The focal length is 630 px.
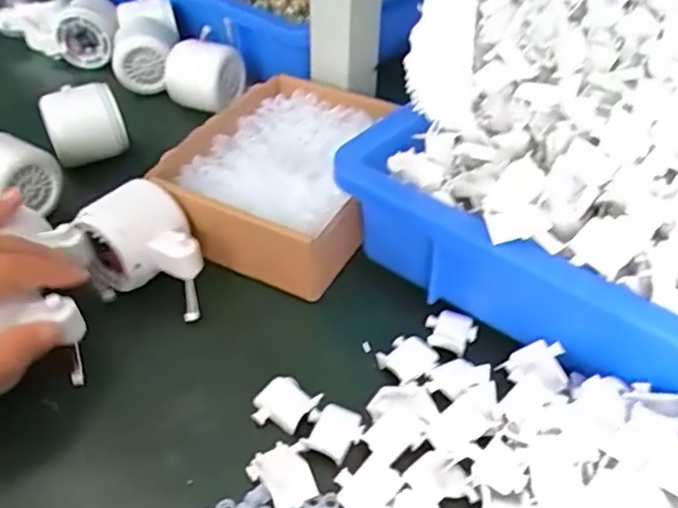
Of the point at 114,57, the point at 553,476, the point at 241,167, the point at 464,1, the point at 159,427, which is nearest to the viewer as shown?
the point at 553,476

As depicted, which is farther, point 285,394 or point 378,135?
point 378,135

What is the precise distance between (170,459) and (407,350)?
14.2 centimetres

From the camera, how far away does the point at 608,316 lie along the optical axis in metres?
0.320

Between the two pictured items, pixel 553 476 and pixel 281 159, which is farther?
pixel 281 159

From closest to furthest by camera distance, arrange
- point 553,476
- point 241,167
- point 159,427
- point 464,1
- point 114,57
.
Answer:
point 553,476 → point 159,427 → point 464,1 → point 241,167 → point 114,57

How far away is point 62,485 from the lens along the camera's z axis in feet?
1.004

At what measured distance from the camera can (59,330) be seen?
0.340 meters

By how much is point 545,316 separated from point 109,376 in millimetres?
249

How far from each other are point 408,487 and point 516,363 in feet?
0.315

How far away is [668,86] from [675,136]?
0.031m

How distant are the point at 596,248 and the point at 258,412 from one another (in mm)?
194

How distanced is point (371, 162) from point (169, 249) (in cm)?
13.2

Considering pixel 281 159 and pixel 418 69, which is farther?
pixel 281 159

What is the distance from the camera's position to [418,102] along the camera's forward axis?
405 millimetres

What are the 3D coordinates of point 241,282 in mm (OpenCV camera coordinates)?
(-65, 19, 420)

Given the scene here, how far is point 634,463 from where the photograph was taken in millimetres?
278

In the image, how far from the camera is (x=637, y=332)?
0.311 metres

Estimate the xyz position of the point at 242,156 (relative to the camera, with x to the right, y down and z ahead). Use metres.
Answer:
(-0.070, -0.071, 0.460)

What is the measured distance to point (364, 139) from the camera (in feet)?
1.303

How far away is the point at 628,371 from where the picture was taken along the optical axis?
0.325 metres

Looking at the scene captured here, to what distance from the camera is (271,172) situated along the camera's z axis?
455mm

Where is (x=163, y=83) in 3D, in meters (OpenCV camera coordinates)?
(-0.165, -0.161, 0.591)
